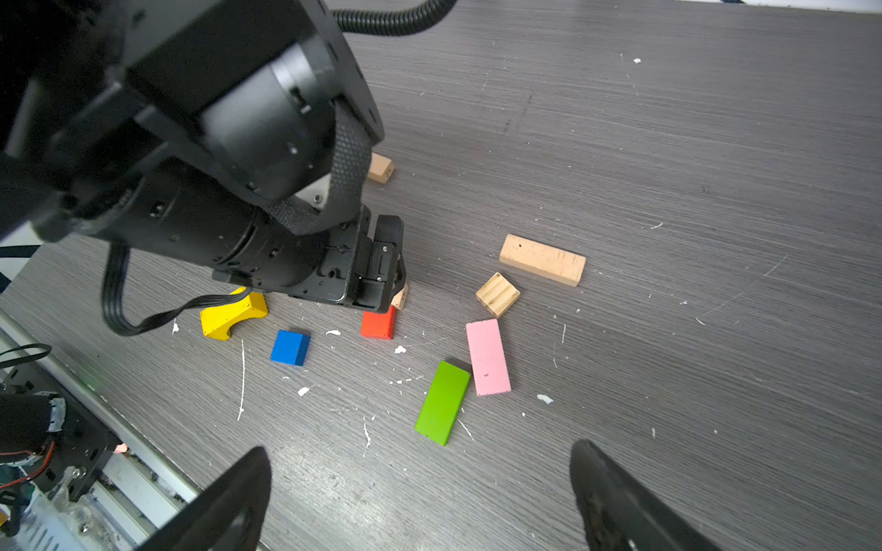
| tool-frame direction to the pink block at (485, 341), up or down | down |
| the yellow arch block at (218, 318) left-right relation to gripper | left |
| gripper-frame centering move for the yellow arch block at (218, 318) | left 21.0 cm / down 9.5 cm |
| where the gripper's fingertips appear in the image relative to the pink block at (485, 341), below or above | below |
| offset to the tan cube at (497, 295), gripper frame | right 7.3 cm / down 5.7 cm / forward 18.7 cm |
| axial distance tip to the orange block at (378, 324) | 18.8 cm |
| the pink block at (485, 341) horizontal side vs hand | right |
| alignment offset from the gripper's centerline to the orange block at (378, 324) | left 4.0 cm / down 8.7 cm |
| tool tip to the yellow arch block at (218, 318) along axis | 21.2 cm |
